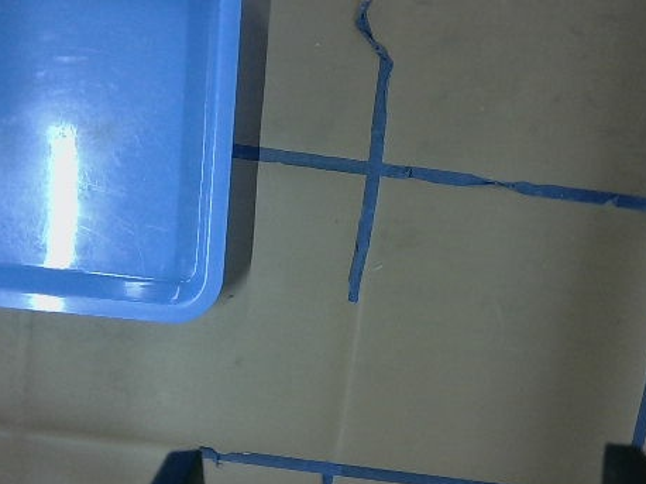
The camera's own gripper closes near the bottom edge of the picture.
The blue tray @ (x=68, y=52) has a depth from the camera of 0.465 metres.
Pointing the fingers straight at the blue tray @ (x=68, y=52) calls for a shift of 0.214 metres left and 0.146 metres up.
